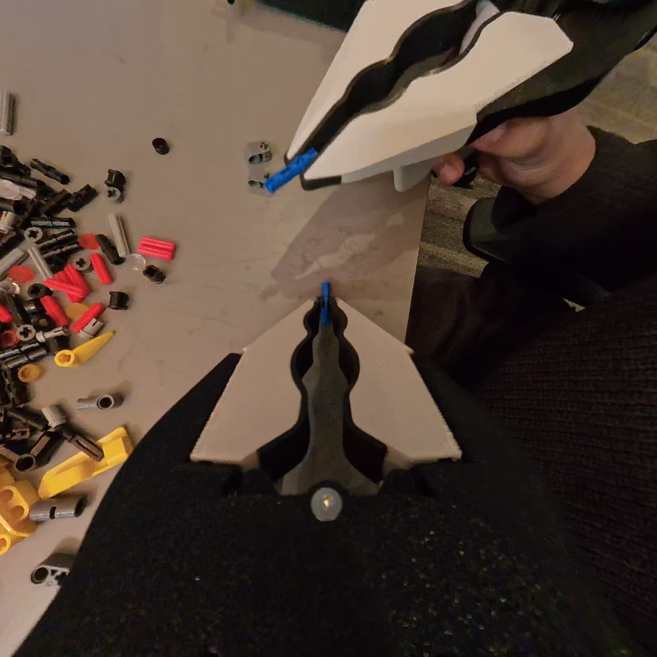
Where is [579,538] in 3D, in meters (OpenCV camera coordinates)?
(0.129, 0.108, 0.142)

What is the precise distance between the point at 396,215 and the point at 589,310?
14.0 cm

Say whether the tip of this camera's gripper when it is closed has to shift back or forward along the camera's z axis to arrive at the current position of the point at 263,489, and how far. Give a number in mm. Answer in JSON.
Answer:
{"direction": "back", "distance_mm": 96}

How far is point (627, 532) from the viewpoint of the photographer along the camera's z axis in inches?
5.09

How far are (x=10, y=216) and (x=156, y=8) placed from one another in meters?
0.155

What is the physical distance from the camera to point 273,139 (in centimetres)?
17.0

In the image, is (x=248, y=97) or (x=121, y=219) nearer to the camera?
(x=121, y=219)

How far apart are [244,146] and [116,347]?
134 mm

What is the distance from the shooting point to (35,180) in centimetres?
13.5

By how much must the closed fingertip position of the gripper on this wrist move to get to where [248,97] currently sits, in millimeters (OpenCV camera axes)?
(-49, -129, 18)

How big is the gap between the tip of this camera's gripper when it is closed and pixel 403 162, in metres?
0.074

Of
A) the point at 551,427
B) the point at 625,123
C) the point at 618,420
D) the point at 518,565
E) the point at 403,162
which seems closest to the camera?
the point at 518,565

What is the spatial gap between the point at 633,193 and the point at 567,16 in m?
0.146

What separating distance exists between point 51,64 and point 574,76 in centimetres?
25.0

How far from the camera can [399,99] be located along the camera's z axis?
0.097 metres

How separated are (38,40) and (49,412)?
0.202 meters

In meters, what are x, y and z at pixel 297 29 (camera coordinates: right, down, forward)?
(-0.021, -0.201, 0.186)

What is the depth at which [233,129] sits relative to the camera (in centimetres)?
16.6

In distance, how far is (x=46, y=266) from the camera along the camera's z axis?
0.430 ft

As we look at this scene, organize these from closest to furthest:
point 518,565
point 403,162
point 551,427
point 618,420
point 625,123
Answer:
point 518,565, point 403,162, point 618,420, point 551,427, point 625,123

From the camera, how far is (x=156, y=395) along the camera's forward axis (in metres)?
0.135

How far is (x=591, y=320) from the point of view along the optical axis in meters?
0.171

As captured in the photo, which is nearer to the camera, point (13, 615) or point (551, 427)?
point (13, 615)

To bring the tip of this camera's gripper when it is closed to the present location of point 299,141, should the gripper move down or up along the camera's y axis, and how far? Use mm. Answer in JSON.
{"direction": "up", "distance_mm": 58}

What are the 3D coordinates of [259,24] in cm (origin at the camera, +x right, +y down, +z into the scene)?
(-4.5, -20.0, 18.1)

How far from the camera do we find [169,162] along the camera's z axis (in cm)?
15.5
